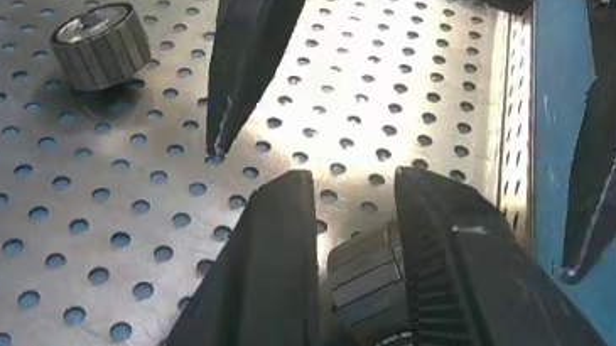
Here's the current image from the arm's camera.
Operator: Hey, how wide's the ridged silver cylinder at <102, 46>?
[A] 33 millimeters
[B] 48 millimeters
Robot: A
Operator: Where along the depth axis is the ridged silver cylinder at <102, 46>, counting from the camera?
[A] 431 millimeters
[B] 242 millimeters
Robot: B
